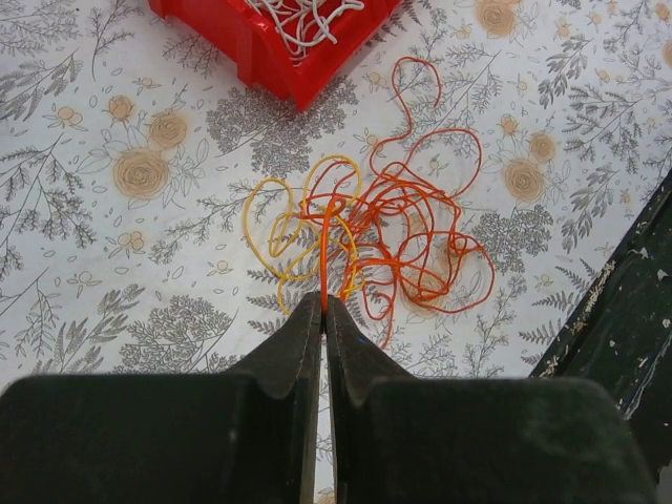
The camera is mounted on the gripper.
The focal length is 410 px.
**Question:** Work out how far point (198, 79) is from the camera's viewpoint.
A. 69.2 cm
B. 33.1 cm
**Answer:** B

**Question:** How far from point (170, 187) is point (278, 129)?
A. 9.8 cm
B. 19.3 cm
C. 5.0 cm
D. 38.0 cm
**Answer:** A

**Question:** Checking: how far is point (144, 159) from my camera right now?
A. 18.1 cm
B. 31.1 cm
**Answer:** B

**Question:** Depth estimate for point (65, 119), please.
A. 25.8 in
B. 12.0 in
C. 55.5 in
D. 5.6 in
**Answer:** B

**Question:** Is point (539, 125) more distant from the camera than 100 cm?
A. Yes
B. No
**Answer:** B

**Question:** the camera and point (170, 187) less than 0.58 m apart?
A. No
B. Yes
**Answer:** B

